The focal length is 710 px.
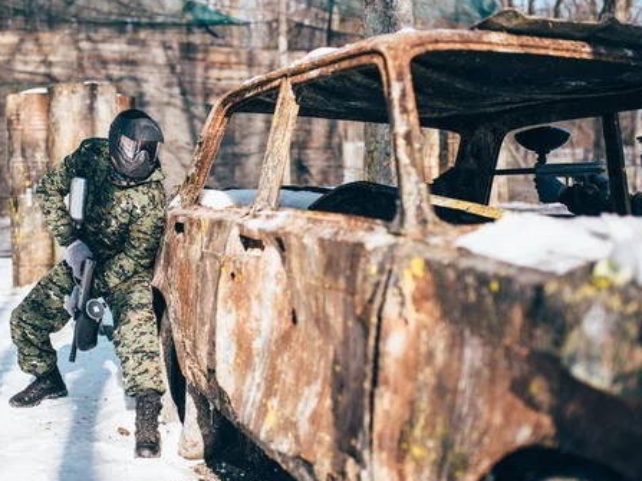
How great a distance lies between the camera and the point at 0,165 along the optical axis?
33.3 feet

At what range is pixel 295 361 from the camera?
7.12 ft

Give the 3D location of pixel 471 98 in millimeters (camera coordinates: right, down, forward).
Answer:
(646, -610, 3093)

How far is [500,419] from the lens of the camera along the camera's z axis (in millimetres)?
1487

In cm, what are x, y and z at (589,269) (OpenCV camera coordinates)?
(52, 6, 141)

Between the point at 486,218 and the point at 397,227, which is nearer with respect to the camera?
the point at 397,227

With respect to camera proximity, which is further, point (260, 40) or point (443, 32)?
point (260, 40)

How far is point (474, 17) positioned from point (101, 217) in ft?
26.8

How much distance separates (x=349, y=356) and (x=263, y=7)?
962 cm

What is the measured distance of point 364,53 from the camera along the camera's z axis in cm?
217

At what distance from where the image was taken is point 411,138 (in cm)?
192

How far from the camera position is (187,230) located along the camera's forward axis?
10.3 ft

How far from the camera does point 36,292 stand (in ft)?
13.2

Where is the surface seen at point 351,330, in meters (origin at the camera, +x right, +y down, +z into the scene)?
(0.08, 0.24, 1.90)

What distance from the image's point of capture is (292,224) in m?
2.27

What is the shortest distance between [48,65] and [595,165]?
9.02 meters

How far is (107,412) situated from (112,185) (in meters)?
1.34

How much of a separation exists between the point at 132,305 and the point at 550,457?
2.66 metres

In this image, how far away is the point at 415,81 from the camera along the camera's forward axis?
9.01 ft

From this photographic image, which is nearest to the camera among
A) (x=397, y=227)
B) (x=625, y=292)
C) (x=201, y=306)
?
(x=625, y=292)

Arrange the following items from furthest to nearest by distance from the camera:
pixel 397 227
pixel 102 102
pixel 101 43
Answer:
pixel 101 43 → pixel 102 102 → pixel 397 227

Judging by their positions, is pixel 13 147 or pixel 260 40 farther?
pixel 260 40

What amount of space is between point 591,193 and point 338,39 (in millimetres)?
8087
